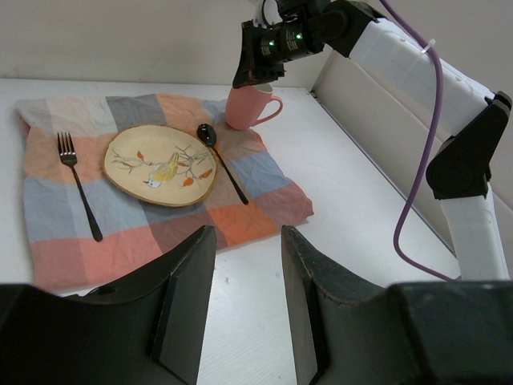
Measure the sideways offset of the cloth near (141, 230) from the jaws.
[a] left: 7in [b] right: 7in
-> a
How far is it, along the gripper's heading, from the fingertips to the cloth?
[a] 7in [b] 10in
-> a
